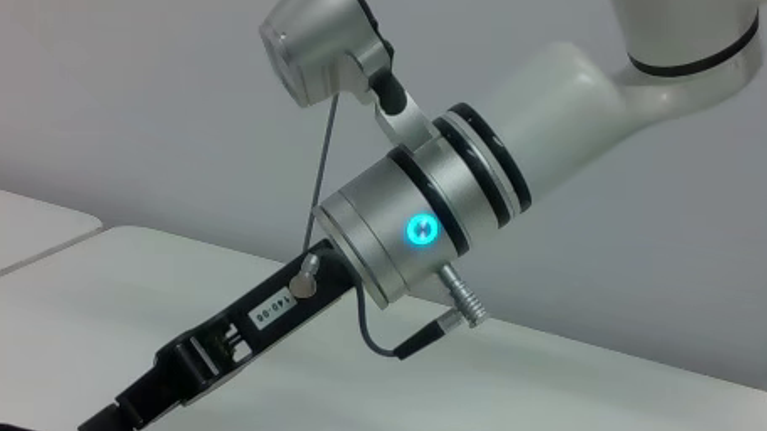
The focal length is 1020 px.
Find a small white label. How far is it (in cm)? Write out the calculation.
Location: (283, 300)
Edges: (254, 323), (292, 295)
Span in the image = sqrt((292 - 254)**2 + (323 - 295)**2) = 47 px
Actual span ~ 2.2 cm
Distance from the camera = focal length * actual span / span in the image = 1020 * 2.2 / 47 = 47.7 cm
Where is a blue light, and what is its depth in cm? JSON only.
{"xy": [424, 228], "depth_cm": 45.2}
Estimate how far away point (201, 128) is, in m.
0.89
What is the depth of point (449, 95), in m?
0.83
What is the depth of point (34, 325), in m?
0.64
